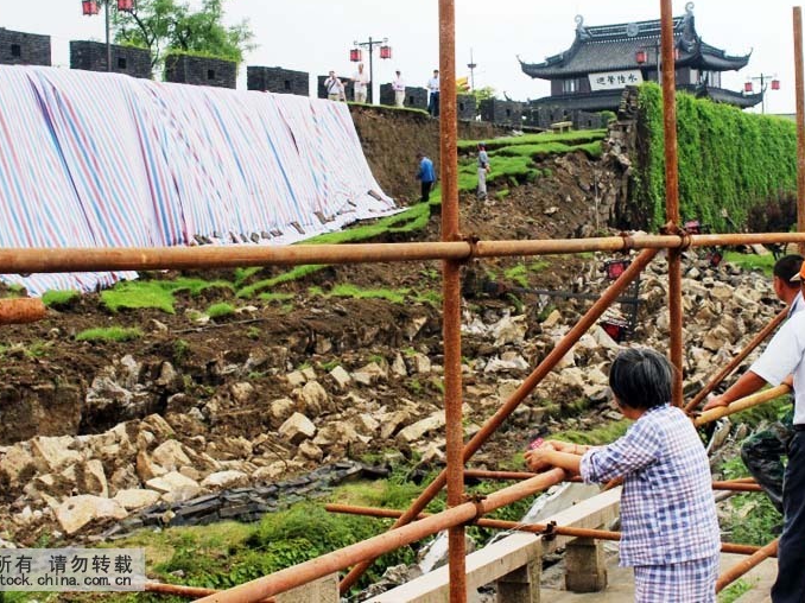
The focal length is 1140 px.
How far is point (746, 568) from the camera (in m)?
5.090
